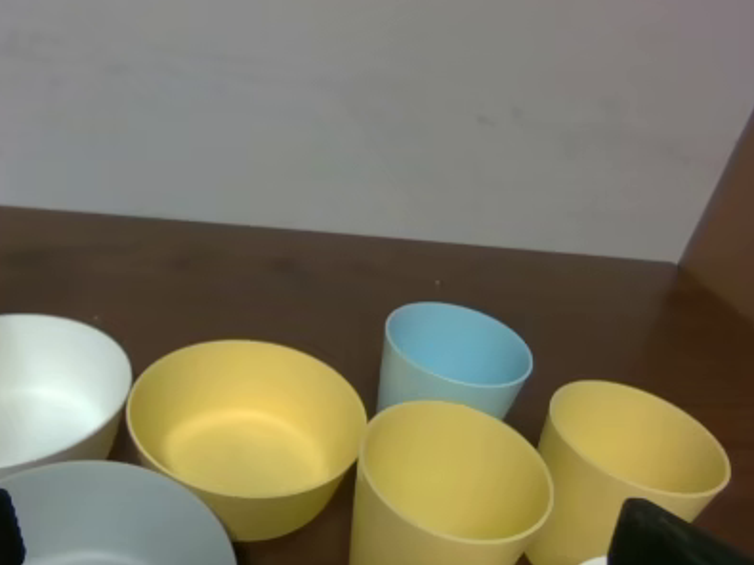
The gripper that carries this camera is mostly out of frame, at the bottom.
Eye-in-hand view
Straight-line range from the fingertips to the yellow bowl at x=245, y=415: 27.4 cm.
For the fingertips to be even with the blue cup at x=457, y=357, the arm must advance 24.1 cm.
The yellow cup at x=453, y=495 sits 20.5 cm from the gripper's fingertips.
Relative to the end effector, the blue cup at x=457, y=357 falls on the right.
